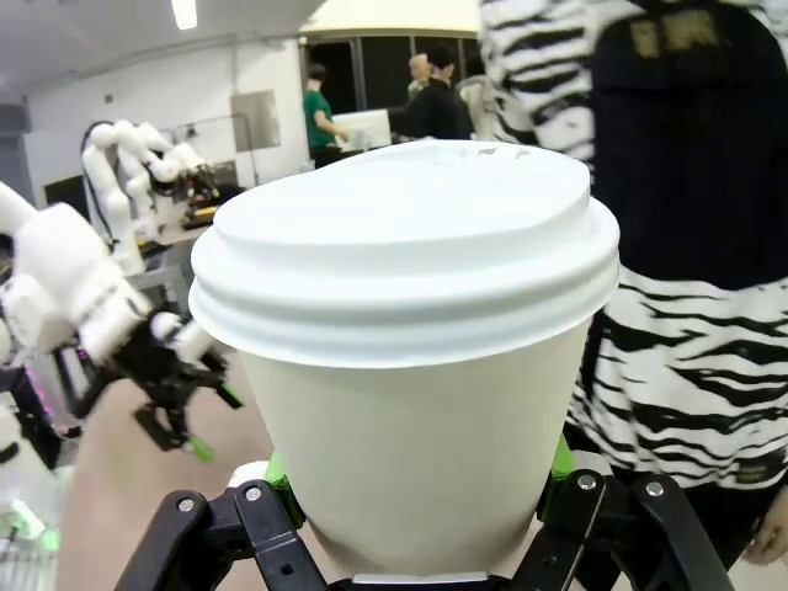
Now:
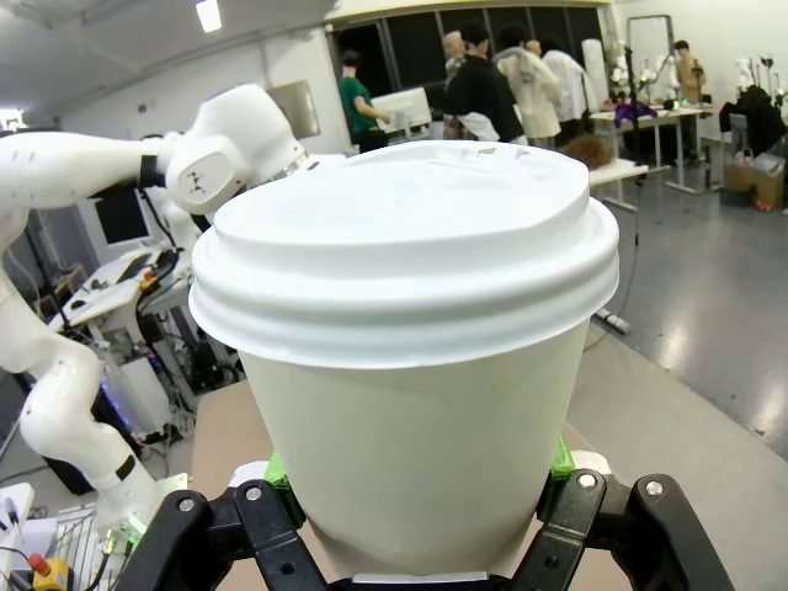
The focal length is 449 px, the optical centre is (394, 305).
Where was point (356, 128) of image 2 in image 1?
[312, 143]
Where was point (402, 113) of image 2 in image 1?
[362, 133]
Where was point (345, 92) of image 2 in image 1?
[307, 106]
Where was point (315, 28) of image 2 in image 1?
[289, 39]
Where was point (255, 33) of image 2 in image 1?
[228, 37]
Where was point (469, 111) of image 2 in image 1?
[425, 134]
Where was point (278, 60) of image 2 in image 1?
[248, 67]
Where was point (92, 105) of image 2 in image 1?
[61, 89]
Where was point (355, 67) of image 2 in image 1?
[320, 81]
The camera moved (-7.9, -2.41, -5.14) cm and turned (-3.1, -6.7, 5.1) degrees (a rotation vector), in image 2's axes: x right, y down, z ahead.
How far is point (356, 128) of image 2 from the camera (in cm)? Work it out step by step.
Same point in image 1: (312, 143)
Lens distortion: too large to triangulate
Depth: about 421.5 cm
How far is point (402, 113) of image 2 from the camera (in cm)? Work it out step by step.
Same point in image 1: (362, 133)
Lens distortion: too large to triangulate
Depth: about 479.5 cm
